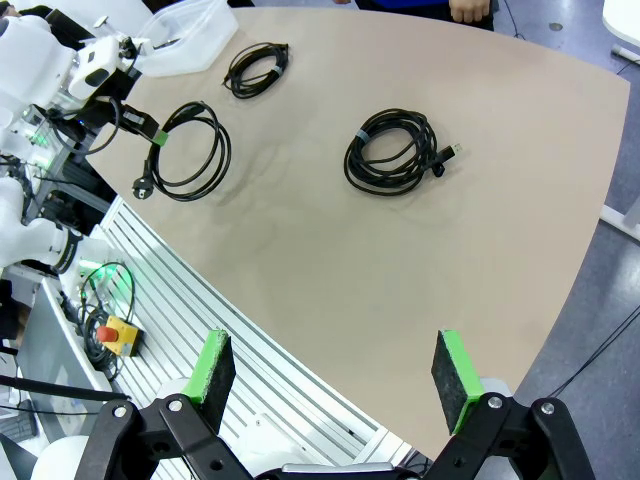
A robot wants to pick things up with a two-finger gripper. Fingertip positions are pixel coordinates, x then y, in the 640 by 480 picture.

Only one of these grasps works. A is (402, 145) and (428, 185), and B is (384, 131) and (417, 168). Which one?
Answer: A

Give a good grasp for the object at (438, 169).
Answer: [[397, 145], [397, 197]]

